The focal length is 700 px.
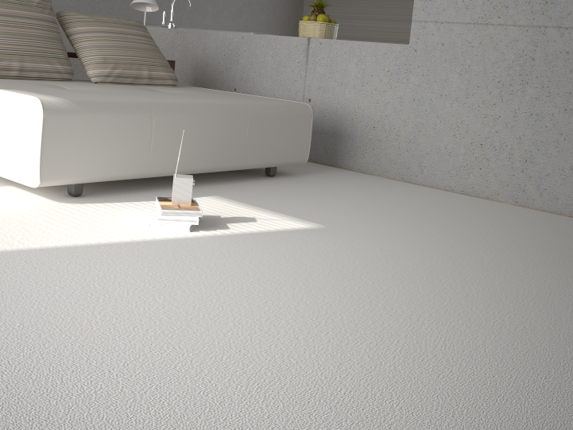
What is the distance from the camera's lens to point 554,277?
3.06m

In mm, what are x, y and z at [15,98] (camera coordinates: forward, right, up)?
(3447, -1348, 575)

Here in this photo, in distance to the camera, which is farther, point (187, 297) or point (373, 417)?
point (187, 297)

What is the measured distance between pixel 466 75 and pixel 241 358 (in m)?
3.44

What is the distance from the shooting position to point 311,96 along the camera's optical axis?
570 cm

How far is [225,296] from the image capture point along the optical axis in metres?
2.43

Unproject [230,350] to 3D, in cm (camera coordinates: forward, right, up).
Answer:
(201, -16, -37)

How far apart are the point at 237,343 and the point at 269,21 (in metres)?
8.72

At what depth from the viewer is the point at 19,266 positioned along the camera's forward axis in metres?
2.52

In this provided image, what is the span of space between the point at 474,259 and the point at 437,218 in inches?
33.0

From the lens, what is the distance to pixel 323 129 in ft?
18.6

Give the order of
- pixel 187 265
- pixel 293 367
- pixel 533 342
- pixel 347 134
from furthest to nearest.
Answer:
pixel 347 134
pixel 187 265
pixel 533 342
pixel 293 367

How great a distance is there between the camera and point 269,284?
2606 mm

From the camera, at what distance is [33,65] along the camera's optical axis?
456cm

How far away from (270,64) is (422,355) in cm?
422

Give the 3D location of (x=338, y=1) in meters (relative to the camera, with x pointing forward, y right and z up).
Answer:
(10.26, 0.79, 3.20)

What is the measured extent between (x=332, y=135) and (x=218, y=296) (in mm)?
3357

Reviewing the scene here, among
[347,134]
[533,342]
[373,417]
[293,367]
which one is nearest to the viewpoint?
[373,417]

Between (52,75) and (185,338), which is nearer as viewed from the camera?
(185,338)

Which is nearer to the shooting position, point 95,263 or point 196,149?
point 95,263

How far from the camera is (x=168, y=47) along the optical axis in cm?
675

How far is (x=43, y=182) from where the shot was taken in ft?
11.2

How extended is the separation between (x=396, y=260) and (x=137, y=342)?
141cm
